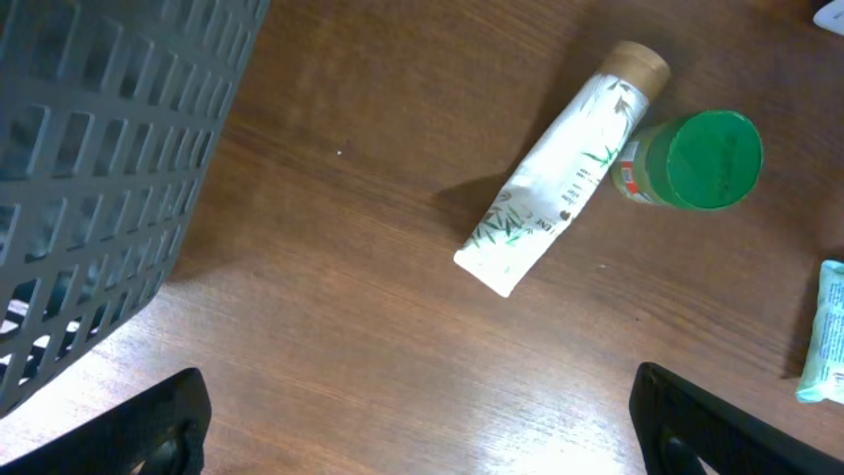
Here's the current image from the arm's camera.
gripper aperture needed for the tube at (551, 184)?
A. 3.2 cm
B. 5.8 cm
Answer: B. 5.8 cm
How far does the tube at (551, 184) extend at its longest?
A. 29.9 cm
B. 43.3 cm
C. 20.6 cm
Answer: C. 20.6 cm
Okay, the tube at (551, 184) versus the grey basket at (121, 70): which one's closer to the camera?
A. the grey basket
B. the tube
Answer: A. the grey basket
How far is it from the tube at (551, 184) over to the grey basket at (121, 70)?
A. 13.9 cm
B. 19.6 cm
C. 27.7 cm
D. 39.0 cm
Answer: C. 27.7 cm
